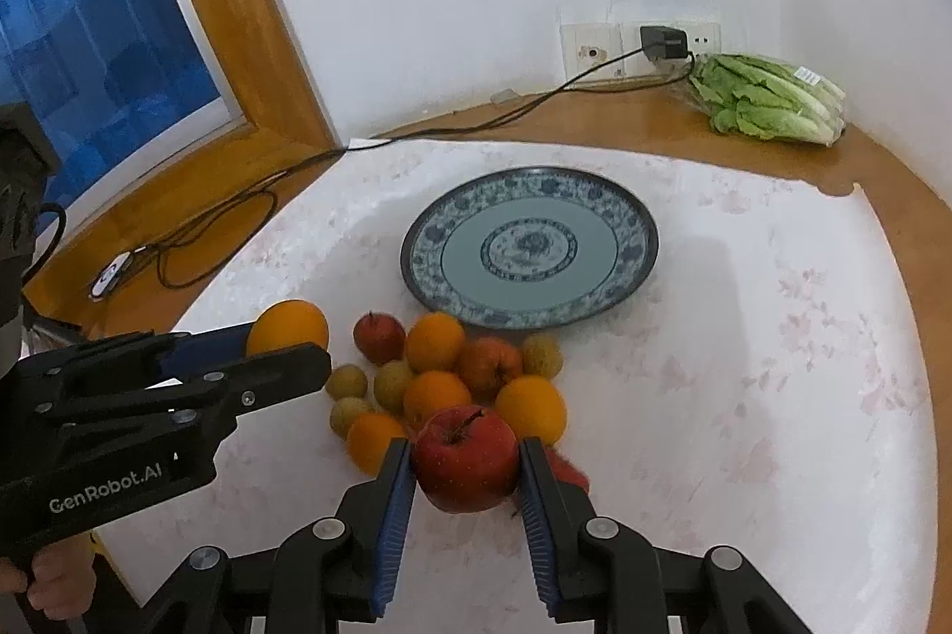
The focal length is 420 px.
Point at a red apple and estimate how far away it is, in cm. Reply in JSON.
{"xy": [465, 457], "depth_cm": 10.5}
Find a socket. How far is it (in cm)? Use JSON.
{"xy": [586, 43], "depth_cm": 44.4}
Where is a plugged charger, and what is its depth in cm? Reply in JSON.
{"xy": [661, 43], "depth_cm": 38.3}
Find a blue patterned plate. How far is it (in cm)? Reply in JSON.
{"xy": [521, 249], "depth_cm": 28.6}
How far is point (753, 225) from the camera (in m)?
0.259
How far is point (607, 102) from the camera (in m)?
0.444
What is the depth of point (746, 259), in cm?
24.1
